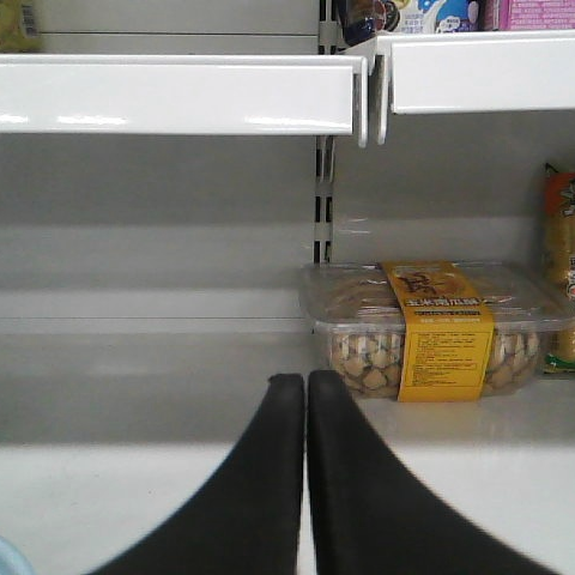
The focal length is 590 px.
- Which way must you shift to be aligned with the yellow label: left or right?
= right
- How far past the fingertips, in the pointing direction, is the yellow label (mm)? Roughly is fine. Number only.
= 348
